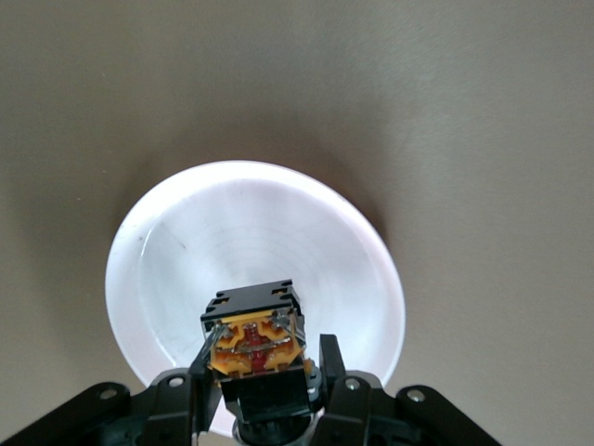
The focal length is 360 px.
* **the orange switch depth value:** 12 centimetres
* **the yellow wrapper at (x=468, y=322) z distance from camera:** not in this picture
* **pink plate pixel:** (x=354, y=260)
